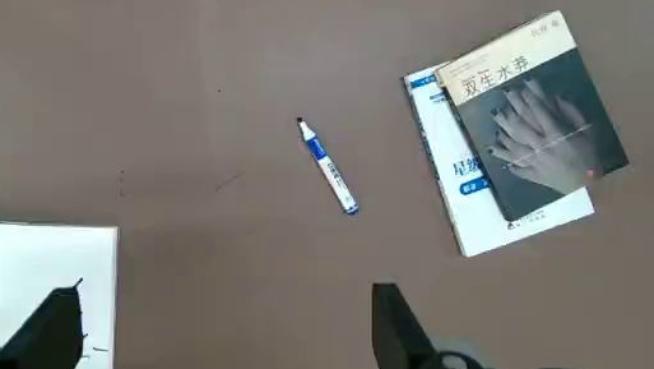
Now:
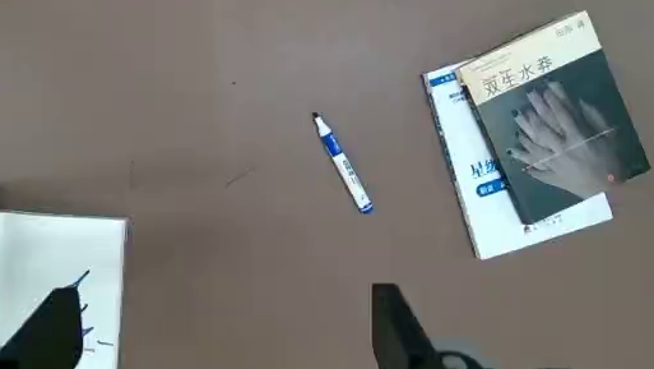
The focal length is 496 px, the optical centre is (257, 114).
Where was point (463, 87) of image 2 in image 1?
[443, 88]
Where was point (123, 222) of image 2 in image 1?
[113, 231]
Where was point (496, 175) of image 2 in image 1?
[478, 173]
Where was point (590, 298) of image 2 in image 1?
[575, 291]
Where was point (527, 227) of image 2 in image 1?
[510, 224]
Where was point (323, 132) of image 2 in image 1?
[307, 136]
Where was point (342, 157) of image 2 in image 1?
[327, 160]
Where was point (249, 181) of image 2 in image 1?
[236, 187]
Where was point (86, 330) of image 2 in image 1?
[83, 333]
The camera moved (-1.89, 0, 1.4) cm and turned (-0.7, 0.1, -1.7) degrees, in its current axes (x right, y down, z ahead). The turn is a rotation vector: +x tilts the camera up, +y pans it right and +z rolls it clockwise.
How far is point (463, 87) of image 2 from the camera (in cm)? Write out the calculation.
In image 1: (443, 88)
Lens distortion: small
Without the rotation = (443, 88) rotated by (0.7, -0.1, 1.7) degrees = (443, 87)
Shift in x = 443 - 463 = -20 px
Pixels from centre = 443 - 257 = 186 px
Depth = (focal length · move right - pixels from centre · move ahead) / shift = (496 · (-1.89) - 186 · 1.4) / (-20) = (-937.44 - 260.4) / (-20) = -1197.84 / (-20) = 59.9 cm
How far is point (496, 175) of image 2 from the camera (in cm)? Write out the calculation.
In image 1: (478, 173)
Lens distortion: small
Without the rotation = (478, 173) rotated by (0.7, -0.1, 1.7) degrees = (475, 173)
Shift in x = 475 - 496 = -21 px
Pixels from centre = 475 - 257 = 218 px
Depth = (focal length · move right - pixels from centre · move ahead) / shift = (496 · (-1.89) - 218 · 1.4) / (-21) = (-937.44 - 305.2) / (-21) = -1242.64 / (-21) = 59.2 cm
